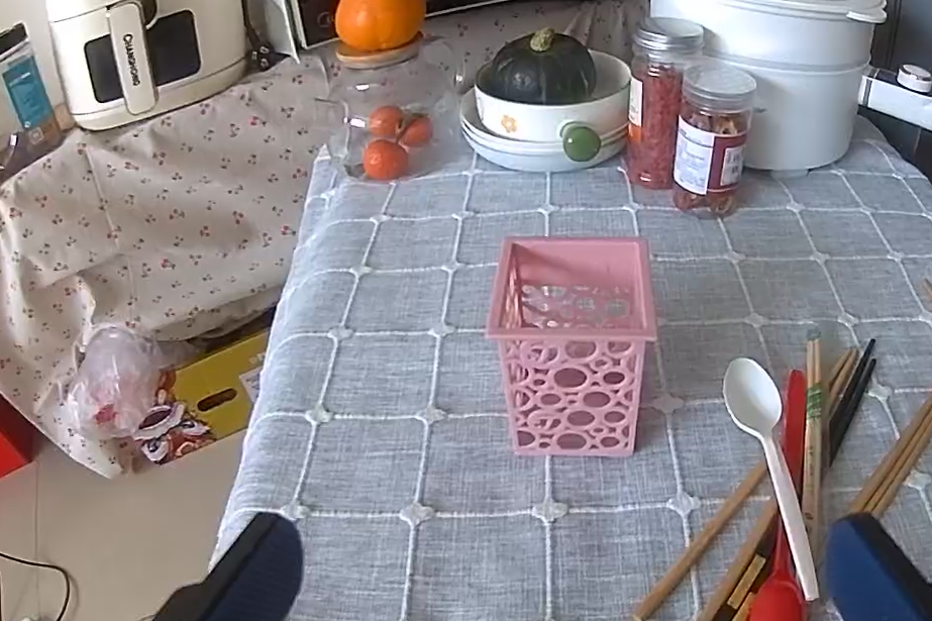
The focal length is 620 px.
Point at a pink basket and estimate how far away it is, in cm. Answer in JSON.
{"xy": [574, 304], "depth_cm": 35.0}
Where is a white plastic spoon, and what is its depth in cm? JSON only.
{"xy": [747, 386], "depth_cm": 36.4}
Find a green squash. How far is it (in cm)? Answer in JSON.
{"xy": [545, 67], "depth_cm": 51.0}
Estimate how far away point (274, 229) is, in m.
0.671
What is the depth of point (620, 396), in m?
0.306
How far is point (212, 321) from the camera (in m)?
0.645
